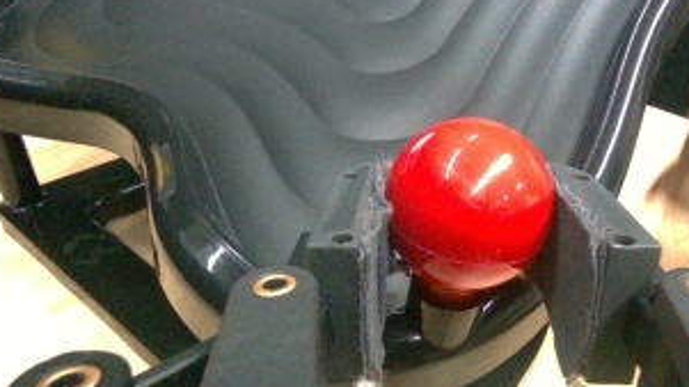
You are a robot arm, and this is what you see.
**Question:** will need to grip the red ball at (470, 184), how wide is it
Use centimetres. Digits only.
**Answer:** 3.2

